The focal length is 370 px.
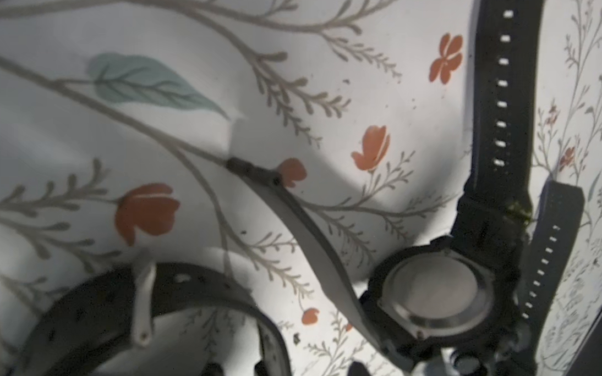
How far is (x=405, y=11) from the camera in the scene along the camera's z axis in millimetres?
111

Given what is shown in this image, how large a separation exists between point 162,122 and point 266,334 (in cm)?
6.4

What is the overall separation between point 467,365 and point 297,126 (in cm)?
8.6

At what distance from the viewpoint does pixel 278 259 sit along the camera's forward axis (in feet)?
0.402

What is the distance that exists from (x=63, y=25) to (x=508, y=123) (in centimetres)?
13.1

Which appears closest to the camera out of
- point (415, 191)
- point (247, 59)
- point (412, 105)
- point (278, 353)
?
point (247, 59)

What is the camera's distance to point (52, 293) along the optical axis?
8.4 cm

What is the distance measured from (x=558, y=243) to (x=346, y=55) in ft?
0.625

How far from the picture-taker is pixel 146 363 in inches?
4.28

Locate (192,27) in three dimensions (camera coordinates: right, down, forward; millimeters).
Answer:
(-24, -33, 78)

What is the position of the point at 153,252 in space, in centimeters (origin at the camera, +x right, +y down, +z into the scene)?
(-3.9, 1.5, 9.5)

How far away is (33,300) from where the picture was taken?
8.2 centimetres

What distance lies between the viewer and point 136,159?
83mm

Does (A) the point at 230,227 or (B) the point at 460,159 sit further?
(B) the point at 460,159

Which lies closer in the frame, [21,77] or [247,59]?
[21,77]

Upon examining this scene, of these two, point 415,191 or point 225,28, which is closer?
point 225,28

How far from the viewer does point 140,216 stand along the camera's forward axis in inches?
3.50

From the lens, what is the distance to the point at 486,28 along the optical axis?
127 millimetres

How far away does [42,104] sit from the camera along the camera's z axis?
0.068m

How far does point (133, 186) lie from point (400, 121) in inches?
3.49

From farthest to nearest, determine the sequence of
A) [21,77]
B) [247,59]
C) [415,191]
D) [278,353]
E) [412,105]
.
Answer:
[415,191] → [412,105] → [278,353] → [247,59] → [21,77]

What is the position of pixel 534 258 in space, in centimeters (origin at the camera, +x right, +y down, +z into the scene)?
(14.1, 3.9, 23.4)

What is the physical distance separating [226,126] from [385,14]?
0.184ft
